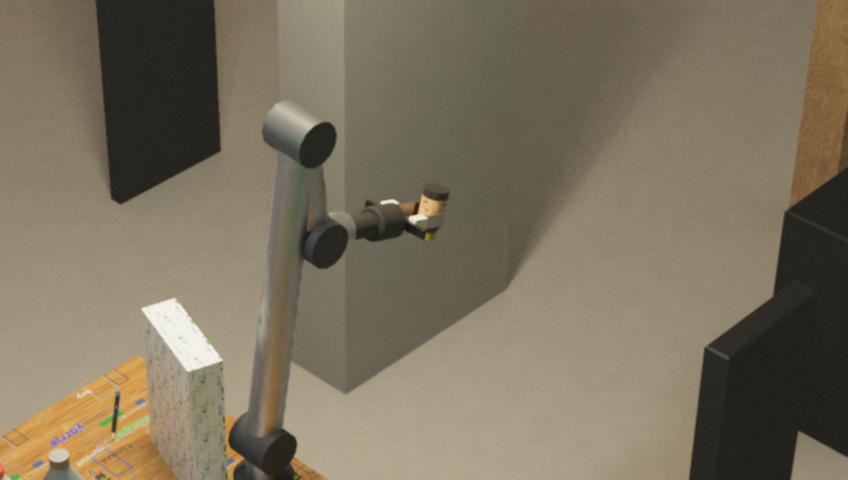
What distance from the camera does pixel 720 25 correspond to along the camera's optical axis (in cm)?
629.8

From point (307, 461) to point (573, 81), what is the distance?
67.79 inches

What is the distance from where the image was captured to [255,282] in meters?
5.254

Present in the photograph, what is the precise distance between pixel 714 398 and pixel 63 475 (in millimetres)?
1325

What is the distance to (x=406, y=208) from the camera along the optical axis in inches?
143.66

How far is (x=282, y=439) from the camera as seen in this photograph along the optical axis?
11.701 feet

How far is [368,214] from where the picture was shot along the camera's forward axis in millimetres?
3534

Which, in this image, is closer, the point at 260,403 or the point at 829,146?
the point at 260,403

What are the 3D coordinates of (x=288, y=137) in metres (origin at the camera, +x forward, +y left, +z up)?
(3.292, 0.203, 0.154)

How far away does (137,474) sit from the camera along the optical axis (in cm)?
368.3

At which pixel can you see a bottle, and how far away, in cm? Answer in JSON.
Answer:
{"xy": [433, 204], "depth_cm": 363.6}

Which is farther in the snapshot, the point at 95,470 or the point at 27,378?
the point at 27,378

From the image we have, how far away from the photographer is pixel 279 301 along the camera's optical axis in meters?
3.439

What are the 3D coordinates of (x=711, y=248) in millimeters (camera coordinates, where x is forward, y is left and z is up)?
(5402, -708, -21)

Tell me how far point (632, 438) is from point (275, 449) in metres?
1.435

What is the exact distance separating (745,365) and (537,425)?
0.904 metres

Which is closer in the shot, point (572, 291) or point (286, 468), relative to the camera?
point (286, 468)

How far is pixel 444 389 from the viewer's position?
4939 millimetres
